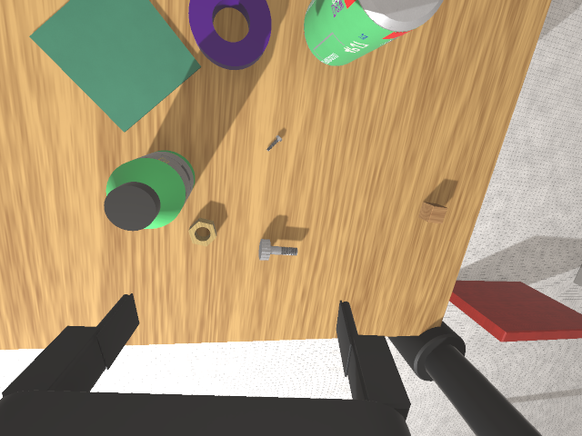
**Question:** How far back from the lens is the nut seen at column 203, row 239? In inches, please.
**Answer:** About 12.1 inches

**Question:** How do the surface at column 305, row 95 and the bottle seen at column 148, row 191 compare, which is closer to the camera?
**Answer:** The bottle seen at column 148, row 191

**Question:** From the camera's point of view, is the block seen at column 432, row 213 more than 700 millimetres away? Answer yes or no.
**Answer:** No

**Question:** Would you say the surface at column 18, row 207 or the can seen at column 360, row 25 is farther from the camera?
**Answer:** The surface at column 18, row 207

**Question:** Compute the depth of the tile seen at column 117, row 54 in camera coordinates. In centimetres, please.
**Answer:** About 24.7 centimetres

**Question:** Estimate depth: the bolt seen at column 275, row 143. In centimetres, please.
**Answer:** About 29.6 centimetres

